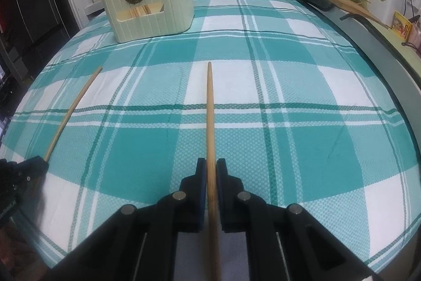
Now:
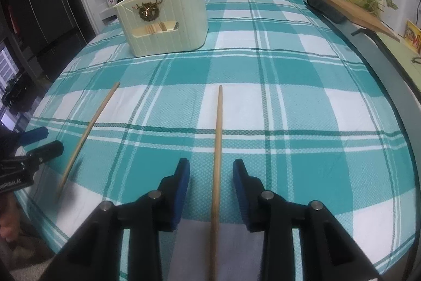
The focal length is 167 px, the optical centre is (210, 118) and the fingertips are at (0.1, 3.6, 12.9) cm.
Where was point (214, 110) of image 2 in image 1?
[203, 86]
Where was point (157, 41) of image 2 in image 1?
[142, 24]
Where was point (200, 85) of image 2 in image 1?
[187, 63]
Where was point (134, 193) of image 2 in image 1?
[114, 181]
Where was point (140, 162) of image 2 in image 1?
[121, 144]
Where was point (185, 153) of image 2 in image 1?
[172, 131]
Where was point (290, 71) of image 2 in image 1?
[281, 49]
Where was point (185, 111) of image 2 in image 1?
[170, 89]
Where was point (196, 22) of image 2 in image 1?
[182, 4]
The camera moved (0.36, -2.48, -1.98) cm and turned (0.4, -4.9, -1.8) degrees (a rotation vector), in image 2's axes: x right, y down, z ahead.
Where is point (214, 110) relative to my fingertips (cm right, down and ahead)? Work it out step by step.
Same point in image 1: (203, 86)
Lens distortion: small
Without the rotation = (203, 86) rotated by (-0.4, 4.9, 1.8) degrees = (218, 87)
Shift in y = 87 - 110 = -23 px
Pixels from centre = 87 - 118 = -31 px
Depth = (focal length * move down - pixels from centre * move ahead) / shift = (167 * (-2.48) - (-31) * (-1.98)) / (-23) = (-414.16 - 61.38) / (-23) = -475.54 / (-23) = 20.7 cm
Right of the camera = (x - centre x) * depth / focal length = (214 - 210) * 20.7 / 167 = 0.5 cm
Down from the camera = (y - centre y) * depth / focal length = (110 - 118) * 20.7 / 167 = -1.0 cm
Offset = (right, down, depth) - fingertips = (0.5, -1.0, 20.7) - (0.1, 3.6, 12.9) = (0.4, -4.6, 7.8) cm
Between the fingers? no
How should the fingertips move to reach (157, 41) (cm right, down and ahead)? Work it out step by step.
Same point in image 1: (142, 24)
Lens distortion: too large to triangulate
Estimated depth ~ 27.6 cm
Right of the camera ~ -9.8 cm
Down from the camera ~ -14.3 cm
Offset = (right, down, depth) - fingertips = (-9.8, -14.3, 27.6) - (0.1, 3.6, 12.9) = (-9.9, -17.9, 14.7) cm
Between the fingers? no
